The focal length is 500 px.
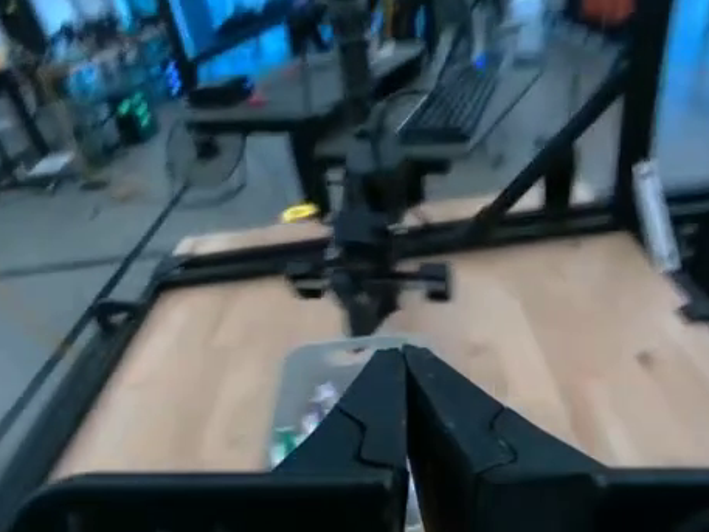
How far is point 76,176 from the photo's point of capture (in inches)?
172.93

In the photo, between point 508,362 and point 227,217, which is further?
point 227,217

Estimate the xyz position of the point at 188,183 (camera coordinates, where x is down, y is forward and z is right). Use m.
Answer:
(-0.591, 3.615, -1.198)

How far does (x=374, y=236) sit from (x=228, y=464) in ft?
0.901

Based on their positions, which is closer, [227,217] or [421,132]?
[421,132]

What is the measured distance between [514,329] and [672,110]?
3.188 metres

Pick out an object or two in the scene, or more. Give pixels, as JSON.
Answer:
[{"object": "tray", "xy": [315, 402]}]

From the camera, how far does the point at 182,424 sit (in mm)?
563

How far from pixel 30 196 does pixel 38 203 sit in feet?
0.869

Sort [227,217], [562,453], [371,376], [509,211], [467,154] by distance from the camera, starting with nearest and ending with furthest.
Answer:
[562,453] < [371,376] < [509,211] < [467,154] < [227,217]

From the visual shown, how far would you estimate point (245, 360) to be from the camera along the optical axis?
64.0cm

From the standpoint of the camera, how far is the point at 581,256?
0.713 metres

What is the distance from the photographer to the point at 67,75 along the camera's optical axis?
434.1 cm

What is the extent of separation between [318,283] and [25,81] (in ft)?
15.175

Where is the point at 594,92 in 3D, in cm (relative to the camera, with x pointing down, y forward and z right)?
(-23.6, 68.4, 32.6)

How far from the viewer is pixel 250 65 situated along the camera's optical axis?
4.566ft

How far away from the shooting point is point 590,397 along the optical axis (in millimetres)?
503

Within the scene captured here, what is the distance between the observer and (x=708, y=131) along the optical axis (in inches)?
108.13
